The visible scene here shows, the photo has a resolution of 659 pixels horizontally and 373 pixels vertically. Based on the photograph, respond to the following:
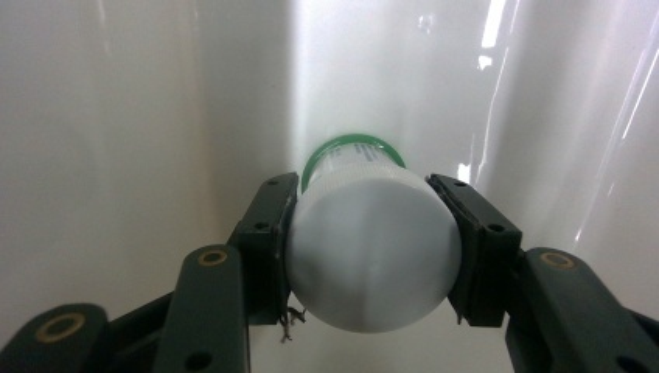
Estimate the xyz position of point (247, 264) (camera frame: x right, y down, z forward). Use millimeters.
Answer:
(-18, 18, 75)

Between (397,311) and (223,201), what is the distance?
0.08 metres

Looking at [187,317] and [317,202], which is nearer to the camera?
[187,317]

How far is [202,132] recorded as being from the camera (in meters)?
0.12

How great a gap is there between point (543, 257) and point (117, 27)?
139 millimetres

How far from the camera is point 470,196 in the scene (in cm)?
8.9

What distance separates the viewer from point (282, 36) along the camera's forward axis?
112mm

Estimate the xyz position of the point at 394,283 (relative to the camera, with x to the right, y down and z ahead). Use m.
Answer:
(0.015, 0.023, 0.078)

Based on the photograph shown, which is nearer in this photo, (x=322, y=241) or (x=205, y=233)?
(x=322, y=241)

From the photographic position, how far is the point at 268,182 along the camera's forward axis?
0.12 meters

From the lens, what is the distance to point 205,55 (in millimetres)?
114

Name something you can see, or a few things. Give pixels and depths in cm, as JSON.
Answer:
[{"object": "white-capped bottle", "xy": [372, 260], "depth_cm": 7.7}]

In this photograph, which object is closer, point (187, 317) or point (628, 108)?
point (187, 317)

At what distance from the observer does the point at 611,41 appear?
111 millimetres

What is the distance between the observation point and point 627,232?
0.460 feet

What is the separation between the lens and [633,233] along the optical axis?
0.14m

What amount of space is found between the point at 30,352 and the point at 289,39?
101 mm

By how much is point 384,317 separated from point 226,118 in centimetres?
8.7
